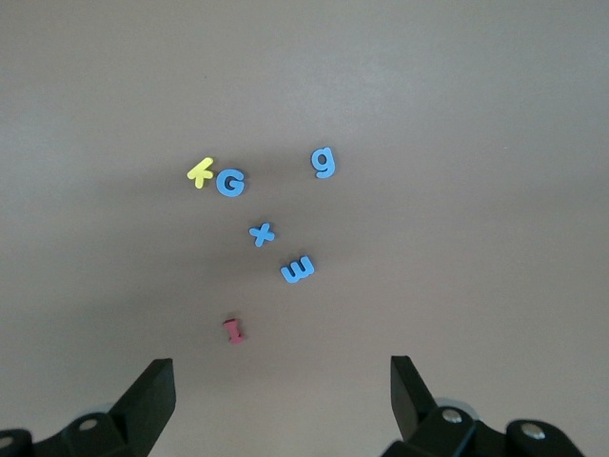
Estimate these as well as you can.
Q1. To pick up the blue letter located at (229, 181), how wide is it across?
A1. That'd be about 30 millimetres.

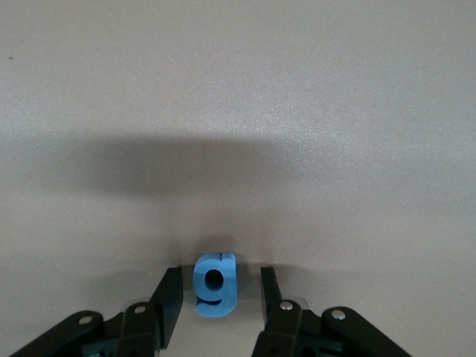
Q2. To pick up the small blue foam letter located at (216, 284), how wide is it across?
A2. That'd be about 23 millimetres.

